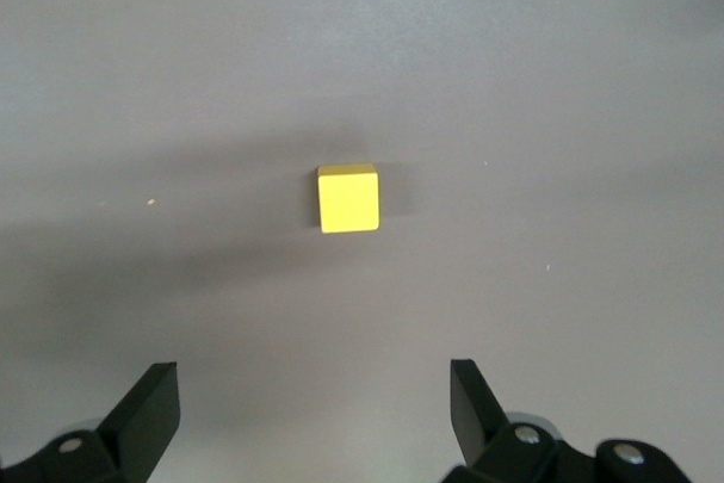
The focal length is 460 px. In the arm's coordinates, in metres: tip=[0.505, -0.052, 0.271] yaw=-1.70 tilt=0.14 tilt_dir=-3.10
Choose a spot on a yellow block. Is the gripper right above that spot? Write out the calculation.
Yellow block: pixel (348, 199)
Going straight down, the gripper lands at: (323, 201)
Offset right in the picture ≈ 0.022 m
Offset up in the picture ≈ 0.001 m
Picture right, in the arm's axes = (cos(yaw), sin(yaw)) = (cos(-1.70), sin(-1.70)) = (-0.129, -0.992)
Picture up, in the arm's axes = (-sin(yaw), cos(yaw)) = (0.992, -0.129)
Move = offset right · picture right + offset up · picture up = 0.022 · (-0.129, -0.992) + 0.001 · (0.992, -0.129) = (-0.002, -0.022) m
Target = tip + move = (0.505, -0.052) + (-0.002, -0.022) = (0.503, -0.074) m
Distance to move = √((-0.002)² + (-0.022)²) = 0.022 m
Lined up (within 0.02 m)? 0.022 ≥ 0.02, so no
